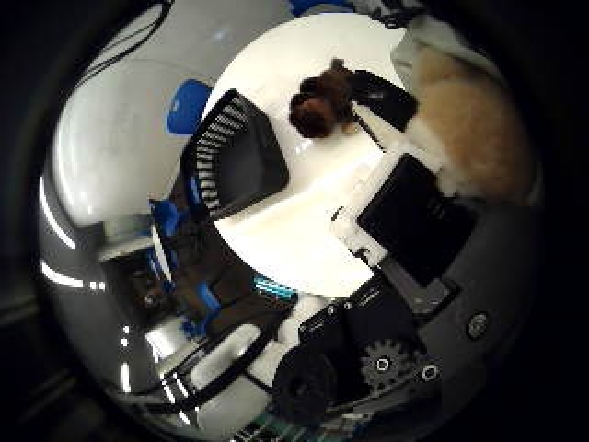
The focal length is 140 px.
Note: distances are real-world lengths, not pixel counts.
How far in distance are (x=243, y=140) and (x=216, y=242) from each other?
6.933 feet

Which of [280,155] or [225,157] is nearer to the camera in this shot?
[280,155]

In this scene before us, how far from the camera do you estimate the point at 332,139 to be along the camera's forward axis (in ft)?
0.96

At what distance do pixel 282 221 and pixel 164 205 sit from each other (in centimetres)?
205.7

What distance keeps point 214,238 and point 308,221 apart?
222.3 cm

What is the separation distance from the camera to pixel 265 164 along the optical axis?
254 millimetres

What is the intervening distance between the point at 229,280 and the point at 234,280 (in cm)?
17.8

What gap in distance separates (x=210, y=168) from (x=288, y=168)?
0.38 meters

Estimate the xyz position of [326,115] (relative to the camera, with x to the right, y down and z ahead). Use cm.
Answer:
(6.7, -19.5, 22.2)

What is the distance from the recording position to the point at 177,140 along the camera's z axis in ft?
6.20

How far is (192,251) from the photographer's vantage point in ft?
8.79

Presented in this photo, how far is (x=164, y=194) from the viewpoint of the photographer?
116.83 inches

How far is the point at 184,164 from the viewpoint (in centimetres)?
43.0

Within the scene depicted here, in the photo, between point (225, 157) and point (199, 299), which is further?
point (199, 299)

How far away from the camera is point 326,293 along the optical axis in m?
0.37

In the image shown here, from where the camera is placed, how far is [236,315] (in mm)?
2289

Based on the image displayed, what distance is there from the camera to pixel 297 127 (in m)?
0.26

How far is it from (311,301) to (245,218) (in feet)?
1.13

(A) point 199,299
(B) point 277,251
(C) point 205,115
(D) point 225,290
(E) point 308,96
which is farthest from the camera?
(A) point 199,299

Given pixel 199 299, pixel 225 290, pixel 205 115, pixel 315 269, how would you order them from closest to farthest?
pixel 315 269, pixel 205 115, pixel 225 290, pixel 199 299

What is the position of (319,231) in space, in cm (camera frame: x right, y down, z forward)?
(7.1, 3.4, 35.2)

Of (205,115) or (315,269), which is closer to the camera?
(315,269)

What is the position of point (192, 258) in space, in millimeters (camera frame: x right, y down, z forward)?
(-2315, 958, 2750)
